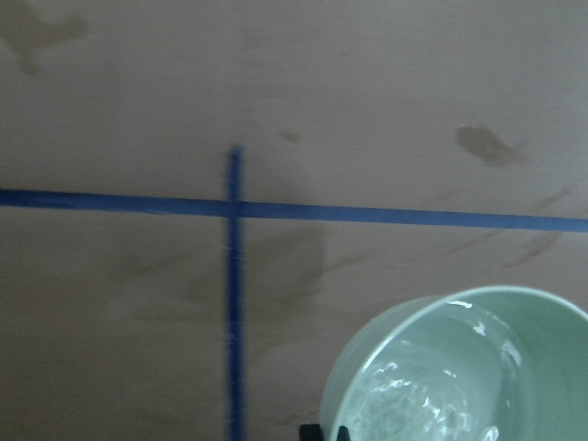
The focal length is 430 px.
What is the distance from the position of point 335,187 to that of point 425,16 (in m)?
0.143

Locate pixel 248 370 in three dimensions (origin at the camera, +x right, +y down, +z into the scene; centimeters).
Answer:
(-3.1, 9.8, 28.5)

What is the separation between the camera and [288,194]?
11.42 inches

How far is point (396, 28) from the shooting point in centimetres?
30.5

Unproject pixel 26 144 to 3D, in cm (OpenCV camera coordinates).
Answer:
(-16.4, -4.8, 26.0)

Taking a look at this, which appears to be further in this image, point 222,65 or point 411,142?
point 411,142

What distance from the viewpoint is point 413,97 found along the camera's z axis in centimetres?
30.7

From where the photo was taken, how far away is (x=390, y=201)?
0.998ft

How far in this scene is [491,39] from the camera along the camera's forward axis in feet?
1.051

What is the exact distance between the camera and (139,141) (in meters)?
0.273

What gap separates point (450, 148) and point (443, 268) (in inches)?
3.48

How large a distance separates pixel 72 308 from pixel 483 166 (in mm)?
300

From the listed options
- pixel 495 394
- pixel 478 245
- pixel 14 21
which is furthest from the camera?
pixel 478 245

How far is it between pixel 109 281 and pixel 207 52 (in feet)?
0.527

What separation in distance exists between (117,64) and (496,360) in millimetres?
275

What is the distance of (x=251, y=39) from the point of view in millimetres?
285

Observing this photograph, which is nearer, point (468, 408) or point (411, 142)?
point (468, 408)

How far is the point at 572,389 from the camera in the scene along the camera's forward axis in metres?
0.187

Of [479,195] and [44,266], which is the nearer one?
[44,266]

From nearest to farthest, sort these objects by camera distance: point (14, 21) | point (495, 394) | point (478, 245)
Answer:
point (495, 394) < point (14, 21) < point (478, 245)

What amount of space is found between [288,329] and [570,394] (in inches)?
6.39

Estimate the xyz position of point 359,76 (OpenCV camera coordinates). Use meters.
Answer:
(0.046, -0.102, 0.299)

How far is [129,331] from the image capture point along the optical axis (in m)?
0.273
